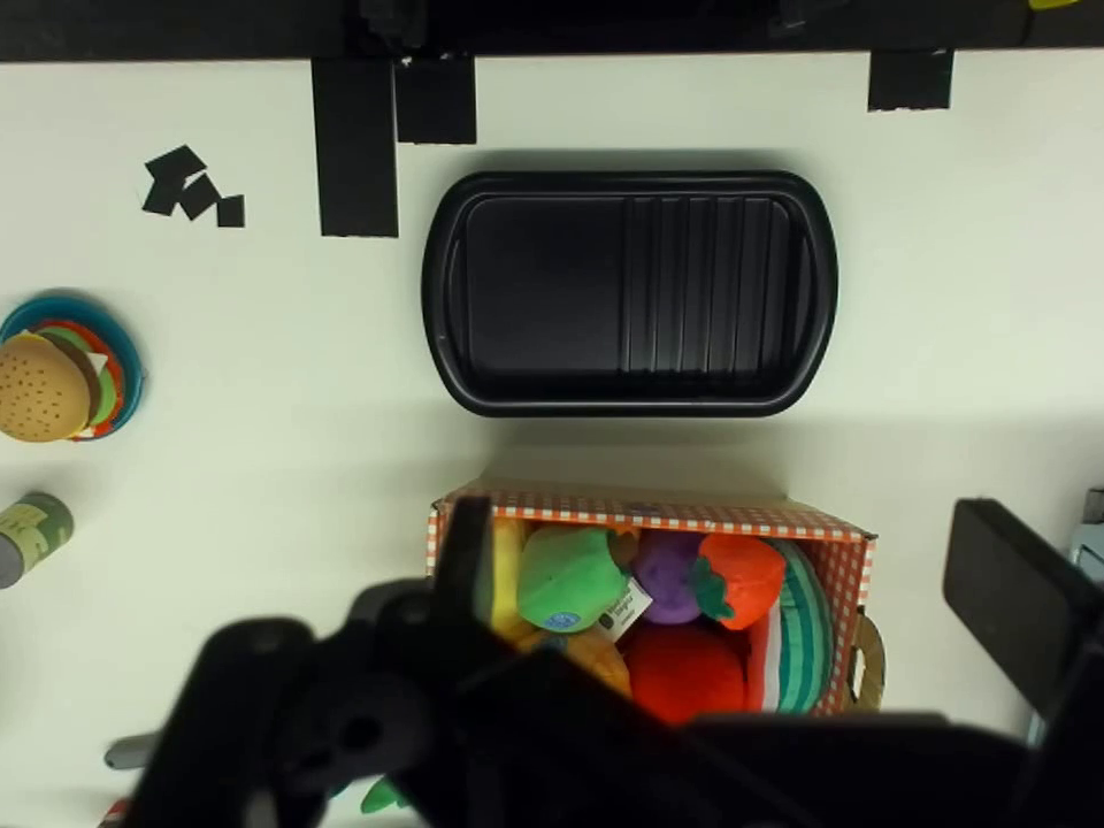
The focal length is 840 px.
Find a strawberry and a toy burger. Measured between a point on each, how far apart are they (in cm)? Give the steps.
Strawberry: pixel (743, 579), depth: about 47.4 cm
Toy burger: pixel (39, 384), depth: about 51.2 cm
Gap in the image plane: about 43.3 cm
Depth gap = 51.2 - 47.4 = 3.8 cm
Distance = sqrt(gap in the image plane^2 + depth gap^2) = sqrt(43.3^2 + 3.8^2) = 43.5 cm
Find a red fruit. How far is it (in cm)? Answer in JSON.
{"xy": [683, 671], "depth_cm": 52.1}
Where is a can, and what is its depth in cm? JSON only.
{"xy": [10, 542], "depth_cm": 54.8}
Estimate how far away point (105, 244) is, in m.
0.552
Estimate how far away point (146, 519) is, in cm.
60.7
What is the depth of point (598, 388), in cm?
55.7
